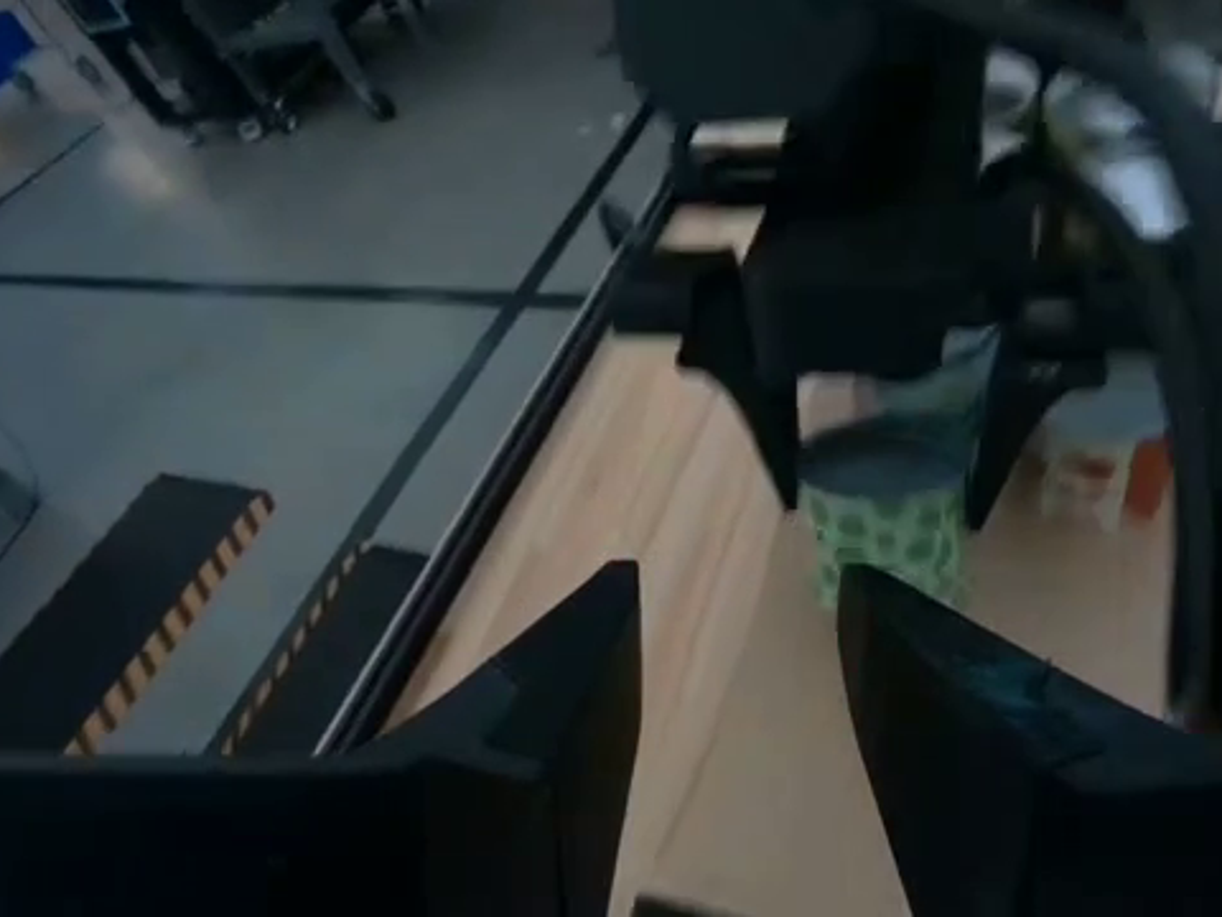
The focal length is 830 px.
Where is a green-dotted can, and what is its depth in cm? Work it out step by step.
Location: (882, 467)
Edge pixels: (805, 511), (961, 511)
Apparent span = 961 - 805 = 156 px
Real span ≈ 5.5 cm
Depth = focal length × real span / apparent span = 830 × 5.5 / 156 = 29.3 cm
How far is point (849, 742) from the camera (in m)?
0.307
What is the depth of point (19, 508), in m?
2.379
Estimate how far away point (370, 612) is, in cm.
174.8
